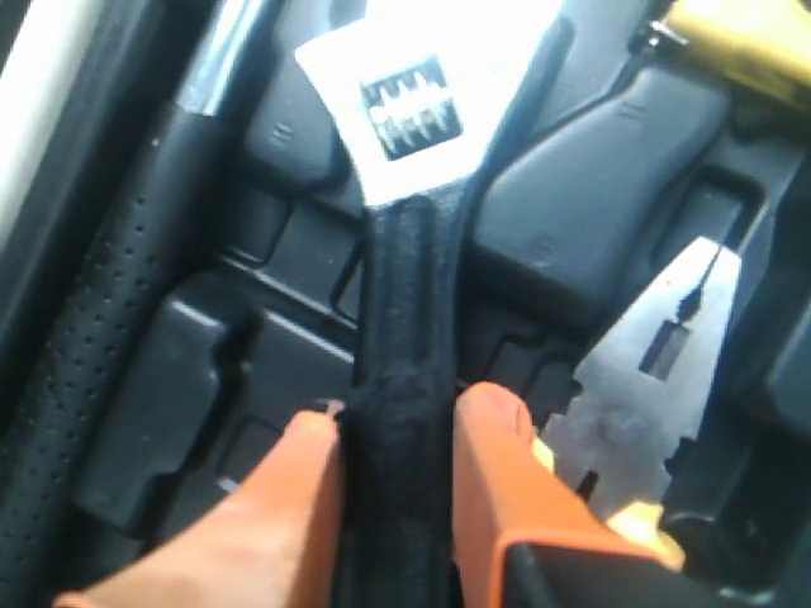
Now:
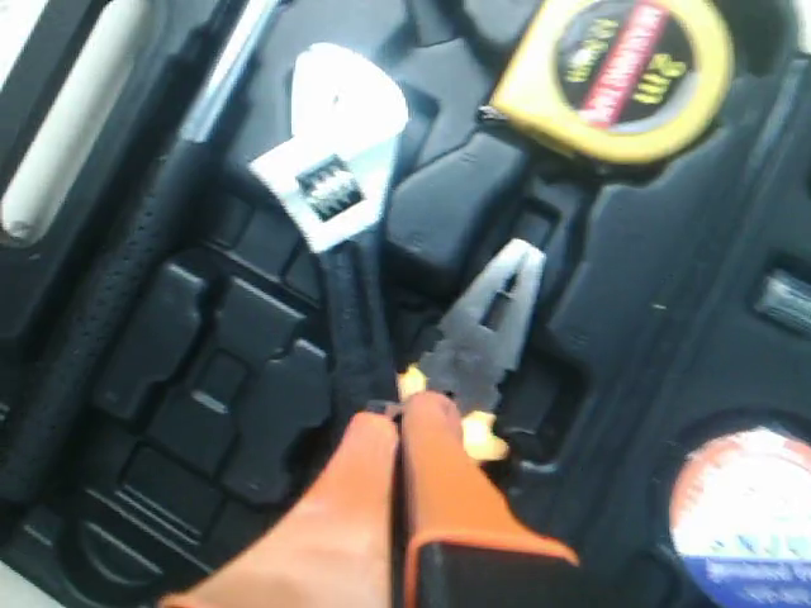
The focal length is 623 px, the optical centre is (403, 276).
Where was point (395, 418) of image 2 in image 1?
on the gripper
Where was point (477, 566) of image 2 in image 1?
on the gripper
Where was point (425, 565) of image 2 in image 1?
on the gripper
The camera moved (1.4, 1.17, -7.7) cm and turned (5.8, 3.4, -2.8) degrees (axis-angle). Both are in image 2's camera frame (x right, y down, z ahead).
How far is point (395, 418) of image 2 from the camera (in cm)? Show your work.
Match in image 1: it moves with the camera, so can't triangulate
Depth by eye ~ 10.6 cm
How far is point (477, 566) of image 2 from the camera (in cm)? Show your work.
Match in image 1: it moves with the camera, so can't triangulate
Depth by eye ~ 6.6 cm
